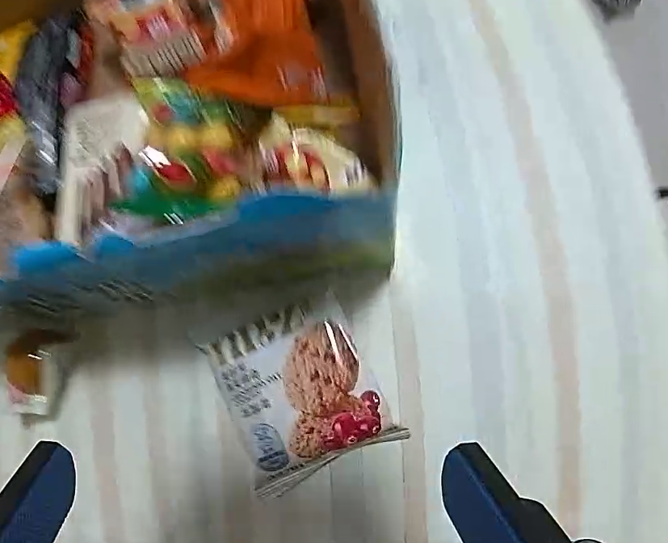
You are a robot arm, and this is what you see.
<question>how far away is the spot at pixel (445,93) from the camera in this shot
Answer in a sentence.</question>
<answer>I'd estimate 275 millimeters.</answer>
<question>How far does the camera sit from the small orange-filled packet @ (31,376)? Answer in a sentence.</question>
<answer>Its depth is about 247 millimeters.</answer>
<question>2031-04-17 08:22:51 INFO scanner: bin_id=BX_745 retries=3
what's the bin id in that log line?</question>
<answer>BX_745</answer>
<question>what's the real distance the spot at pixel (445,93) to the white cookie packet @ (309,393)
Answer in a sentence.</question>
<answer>They're about 184 millimeters apart.</answer>
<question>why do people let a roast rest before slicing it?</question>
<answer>resting helps the meat hold onto its juices so it stays moist.</answer>
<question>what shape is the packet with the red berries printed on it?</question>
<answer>roughly square</answer>
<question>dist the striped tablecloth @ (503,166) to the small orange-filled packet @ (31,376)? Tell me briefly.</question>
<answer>approx 296 millimeters</answer>
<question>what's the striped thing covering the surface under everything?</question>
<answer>a tablecloth</answer>
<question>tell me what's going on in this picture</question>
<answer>a gripper is over a striped cloth with a cookie packet lying on it, next to an open box full of colorful wrapped snacks.</answer>
